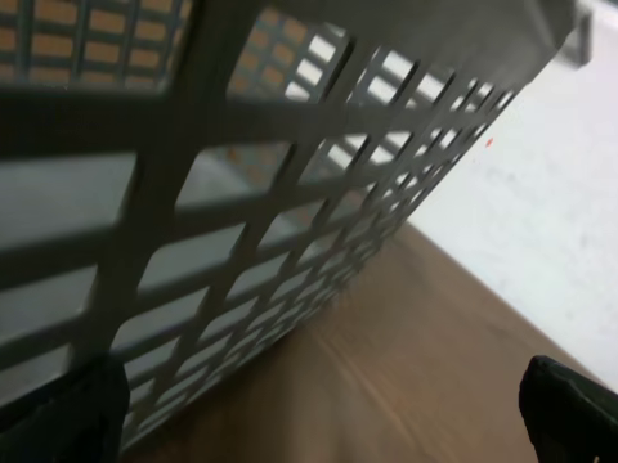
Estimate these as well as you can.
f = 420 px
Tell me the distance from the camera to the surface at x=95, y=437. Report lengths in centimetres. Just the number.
8.8

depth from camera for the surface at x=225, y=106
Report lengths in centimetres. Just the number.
6.3

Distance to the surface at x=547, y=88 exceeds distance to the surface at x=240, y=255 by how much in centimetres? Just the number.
41.2

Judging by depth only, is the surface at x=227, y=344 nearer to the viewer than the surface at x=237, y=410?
yes

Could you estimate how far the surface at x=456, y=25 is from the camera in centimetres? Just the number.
10.4

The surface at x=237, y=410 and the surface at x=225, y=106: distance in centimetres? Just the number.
25.1

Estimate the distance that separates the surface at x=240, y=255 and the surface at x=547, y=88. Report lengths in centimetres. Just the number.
55.7

